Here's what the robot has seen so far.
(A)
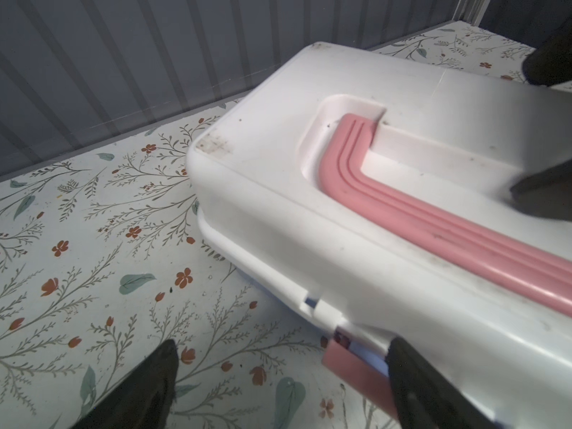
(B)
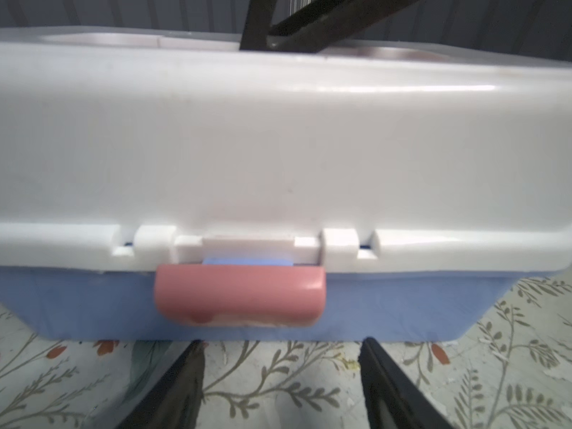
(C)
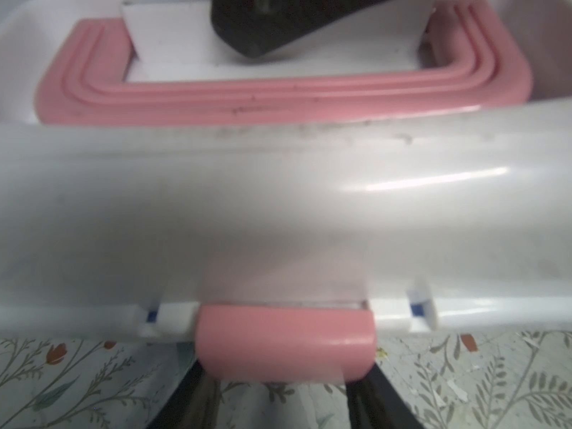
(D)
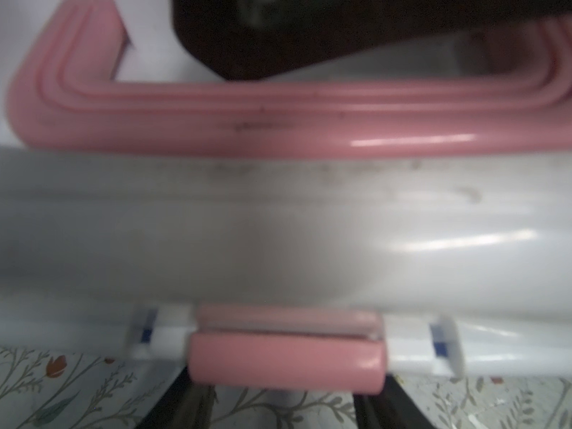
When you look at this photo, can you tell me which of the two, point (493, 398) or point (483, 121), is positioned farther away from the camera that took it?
point (493, 398)
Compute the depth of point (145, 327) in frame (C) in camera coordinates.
7.5cm
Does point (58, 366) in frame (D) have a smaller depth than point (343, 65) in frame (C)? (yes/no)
no
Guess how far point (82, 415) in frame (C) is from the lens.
12.6cm
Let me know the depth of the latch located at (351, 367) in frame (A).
10.7cm
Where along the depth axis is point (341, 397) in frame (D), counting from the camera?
12.5cm
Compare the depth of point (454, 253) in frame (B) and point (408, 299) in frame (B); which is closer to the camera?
point (454, 253) in frame (B)
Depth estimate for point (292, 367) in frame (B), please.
12.7cm
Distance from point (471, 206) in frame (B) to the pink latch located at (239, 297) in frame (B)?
8.2cm
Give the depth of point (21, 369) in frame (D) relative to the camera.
13.5cm
